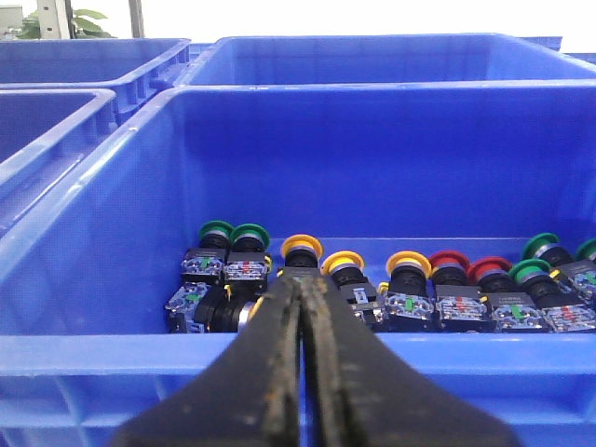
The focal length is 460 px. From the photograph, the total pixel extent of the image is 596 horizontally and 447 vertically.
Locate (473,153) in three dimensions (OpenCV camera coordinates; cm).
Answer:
(16.3, -4.8, 43.0)

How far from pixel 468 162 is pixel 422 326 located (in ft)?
0.565

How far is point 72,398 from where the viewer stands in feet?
0.472

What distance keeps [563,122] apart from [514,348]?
0.347 metres

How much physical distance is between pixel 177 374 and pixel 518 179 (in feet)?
1.306

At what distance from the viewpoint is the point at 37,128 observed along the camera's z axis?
1.369 feet

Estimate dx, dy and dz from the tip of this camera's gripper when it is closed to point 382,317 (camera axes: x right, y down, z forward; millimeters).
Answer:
(62, 49, 221)

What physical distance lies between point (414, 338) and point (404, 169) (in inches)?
12.13

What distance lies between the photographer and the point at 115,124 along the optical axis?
41.2 centimetres

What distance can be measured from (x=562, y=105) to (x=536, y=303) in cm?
18.1

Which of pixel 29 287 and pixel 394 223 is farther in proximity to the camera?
pixel 394 223

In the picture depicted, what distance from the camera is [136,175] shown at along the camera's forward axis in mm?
306

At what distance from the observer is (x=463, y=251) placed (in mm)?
455

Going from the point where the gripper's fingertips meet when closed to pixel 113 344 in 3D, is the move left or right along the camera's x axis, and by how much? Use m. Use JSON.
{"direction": "left", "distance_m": 0.056}

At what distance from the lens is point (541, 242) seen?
0.412m

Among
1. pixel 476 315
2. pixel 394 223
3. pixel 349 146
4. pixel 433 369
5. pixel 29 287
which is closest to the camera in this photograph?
pixel 433 369

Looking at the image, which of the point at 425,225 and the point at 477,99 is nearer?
the point at 477,99

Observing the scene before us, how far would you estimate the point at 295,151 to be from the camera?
16.83 inches

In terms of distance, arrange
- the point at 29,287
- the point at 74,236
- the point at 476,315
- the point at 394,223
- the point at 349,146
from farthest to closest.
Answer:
the point at 394,223 → the point at 349,146 → the point at 476,315 → the point at 74,236 → the point at 29,287

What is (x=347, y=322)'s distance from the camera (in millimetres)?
89

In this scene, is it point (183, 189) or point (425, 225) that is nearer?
point (183, 189)

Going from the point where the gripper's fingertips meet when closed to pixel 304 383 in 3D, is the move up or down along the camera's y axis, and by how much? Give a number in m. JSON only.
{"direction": "down", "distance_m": 0.022}

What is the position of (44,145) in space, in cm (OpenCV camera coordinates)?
(-16.0, -3.7, 29.2)

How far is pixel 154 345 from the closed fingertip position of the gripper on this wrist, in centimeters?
5.1

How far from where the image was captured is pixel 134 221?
0.984 feet

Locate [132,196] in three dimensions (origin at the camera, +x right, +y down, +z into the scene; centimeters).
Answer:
(-10.7, -0.6, 29.8)

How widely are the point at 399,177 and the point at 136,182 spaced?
0.245m
